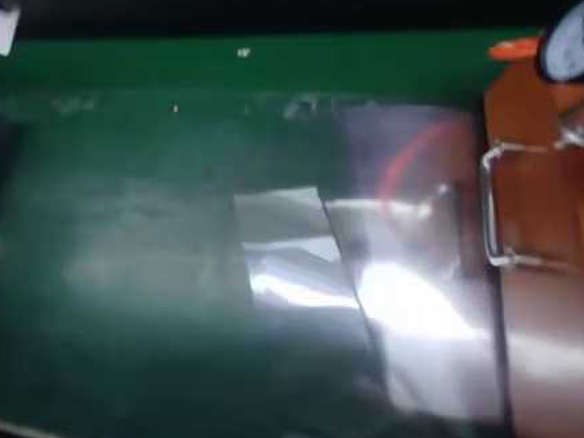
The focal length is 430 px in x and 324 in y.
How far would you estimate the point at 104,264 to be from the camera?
1.188ft

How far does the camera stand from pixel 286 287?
366mm

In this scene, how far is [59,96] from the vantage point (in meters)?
0.428

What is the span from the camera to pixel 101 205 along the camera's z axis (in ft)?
1.230

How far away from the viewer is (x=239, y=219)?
15.09 inches

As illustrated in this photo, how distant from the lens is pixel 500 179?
377 millimetres
